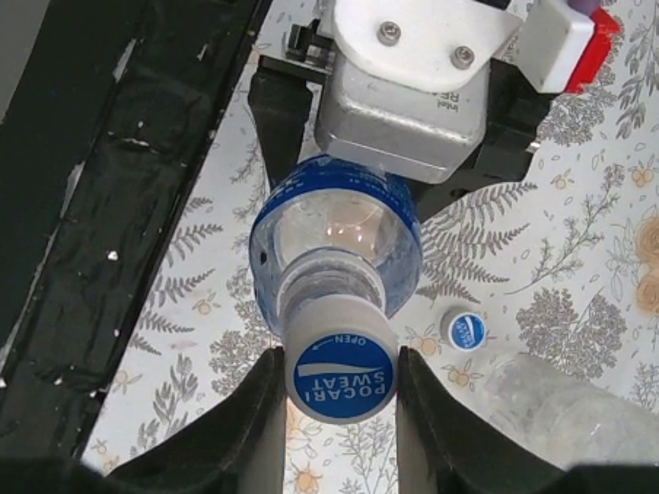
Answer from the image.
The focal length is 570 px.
### distance camera the point at [484, 484]
Looks like 6.6 cm.

### whats closer to the camera the point at [210, 195] or the point at [298, 300]
The nearer one is the point at [298, 300].

### how far away is the point at [649, 188] from the camera in this shot
Its depth is about 43.2 cm.

